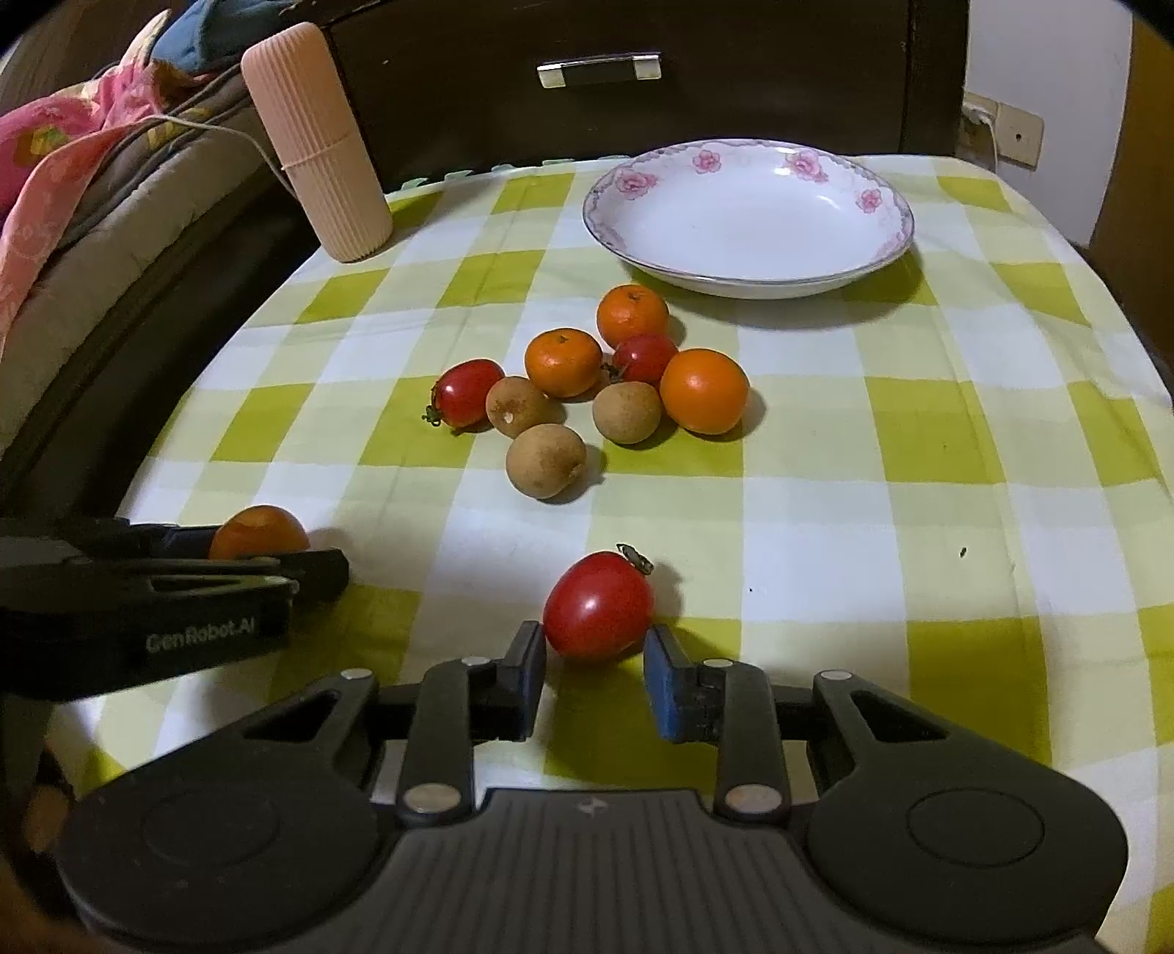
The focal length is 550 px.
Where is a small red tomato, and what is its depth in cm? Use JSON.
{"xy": [596, 614], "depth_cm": 13.8}
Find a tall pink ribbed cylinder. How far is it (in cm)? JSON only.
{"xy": [348, 223], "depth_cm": 32.1}
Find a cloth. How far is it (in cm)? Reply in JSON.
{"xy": [939, 508], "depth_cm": 17.7}
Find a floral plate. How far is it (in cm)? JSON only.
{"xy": [719, 216], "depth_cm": 29.3}
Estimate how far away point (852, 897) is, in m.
0.04
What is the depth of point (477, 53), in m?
0.31
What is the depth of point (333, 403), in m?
0.26
